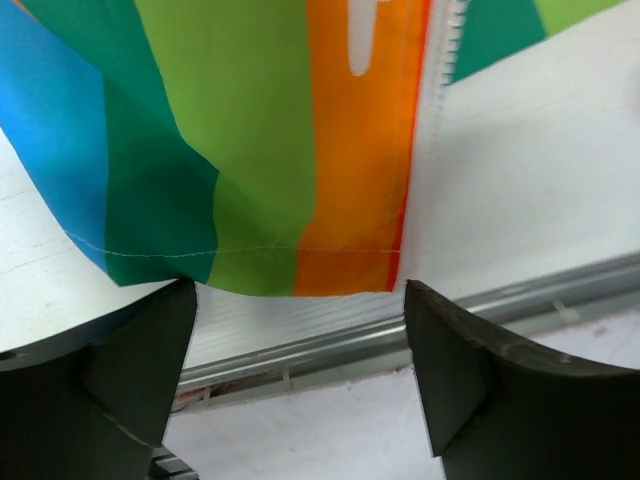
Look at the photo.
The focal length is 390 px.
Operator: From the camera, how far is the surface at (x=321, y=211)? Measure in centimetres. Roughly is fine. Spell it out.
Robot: Fourteen centimetres.
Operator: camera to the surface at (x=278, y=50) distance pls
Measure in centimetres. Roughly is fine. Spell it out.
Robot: Ten centimetres.
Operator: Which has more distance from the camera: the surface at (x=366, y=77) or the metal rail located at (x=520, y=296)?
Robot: The metal rail located at (x=520, y=296).
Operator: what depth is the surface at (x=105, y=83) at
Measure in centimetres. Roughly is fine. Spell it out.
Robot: Ten centimetres.
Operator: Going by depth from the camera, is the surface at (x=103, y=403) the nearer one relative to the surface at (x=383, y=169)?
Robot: Yes.
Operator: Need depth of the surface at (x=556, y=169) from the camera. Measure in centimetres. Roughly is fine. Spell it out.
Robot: Fourteen centimetres.
